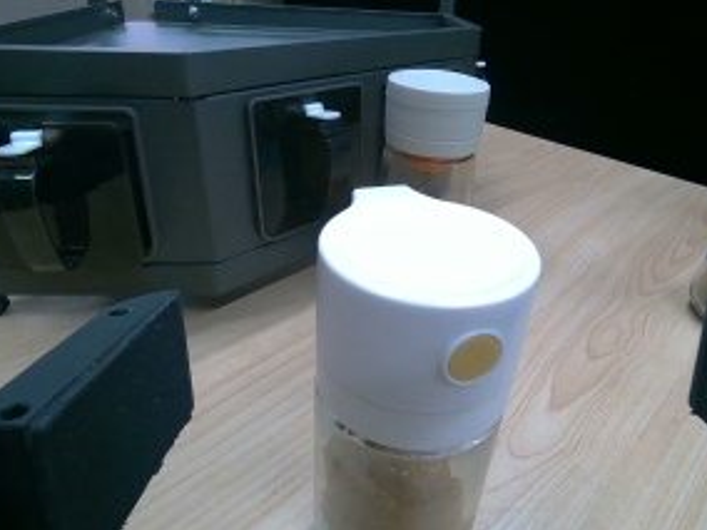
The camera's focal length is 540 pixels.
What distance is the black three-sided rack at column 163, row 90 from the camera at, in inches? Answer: 10.5 inches
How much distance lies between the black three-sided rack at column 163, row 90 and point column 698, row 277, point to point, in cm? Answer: 34.1 centimeters
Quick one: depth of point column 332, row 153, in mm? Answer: 309 millimeters
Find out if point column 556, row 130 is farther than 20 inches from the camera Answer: yes
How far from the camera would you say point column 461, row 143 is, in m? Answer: 0.303 meters
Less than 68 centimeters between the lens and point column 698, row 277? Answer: yes
